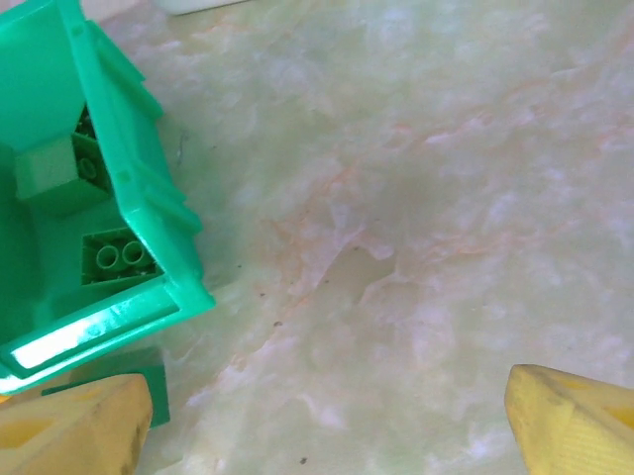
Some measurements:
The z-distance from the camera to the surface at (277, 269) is 227 mm.
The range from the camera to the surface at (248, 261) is 231 mm.
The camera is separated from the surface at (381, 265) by 219 mm.
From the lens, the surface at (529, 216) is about 213 mm away.
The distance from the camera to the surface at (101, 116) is 177 mm.
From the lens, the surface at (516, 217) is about 214 mm away.
